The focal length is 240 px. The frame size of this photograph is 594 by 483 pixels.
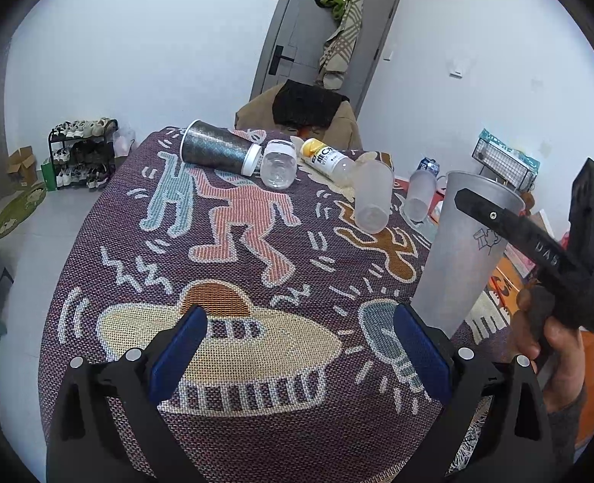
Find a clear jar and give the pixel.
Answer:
(279, 169)

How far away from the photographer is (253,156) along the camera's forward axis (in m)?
0.378

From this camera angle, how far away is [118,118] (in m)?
1.199

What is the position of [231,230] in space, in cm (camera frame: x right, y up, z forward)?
(-8.5, 1.5, 29.8)

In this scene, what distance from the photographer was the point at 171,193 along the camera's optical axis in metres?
0.321

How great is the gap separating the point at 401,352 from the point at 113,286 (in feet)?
1.025

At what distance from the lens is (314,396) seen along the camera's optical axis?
0.170m

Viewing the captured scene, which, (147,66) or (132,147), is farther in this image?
(132,147)

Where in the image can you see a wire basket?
(503, 165)

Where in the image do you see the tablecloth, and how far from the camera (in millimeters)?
(238, 262), 262 millimeters

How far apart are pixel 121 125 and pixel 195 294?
6.096 ft

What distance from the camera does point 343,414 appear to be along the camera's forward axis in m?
0.162

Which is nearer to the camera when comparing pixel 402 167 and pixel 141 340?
pixel 141 340

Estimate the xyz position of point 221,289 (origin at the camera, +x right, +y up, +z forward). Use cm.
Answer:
(-7.7, -4.9, 22.7)

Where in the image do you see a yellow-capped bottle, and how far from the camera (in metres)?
(328, 159), 0.473 metres

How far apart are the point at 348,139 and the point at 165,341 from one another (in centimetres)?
99.3

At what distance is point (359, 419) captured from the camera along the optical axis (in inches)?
6.24

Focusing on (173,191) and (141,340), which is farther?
(173,191)

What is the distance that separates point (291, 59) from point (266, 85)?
0.901 ft

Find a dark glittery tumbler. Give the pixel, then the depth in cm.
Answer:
(217,152), 36.9 cm

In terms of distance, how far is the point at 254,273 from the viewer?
25.3 cm

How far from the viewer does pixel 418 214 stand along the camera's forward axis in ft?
1.524
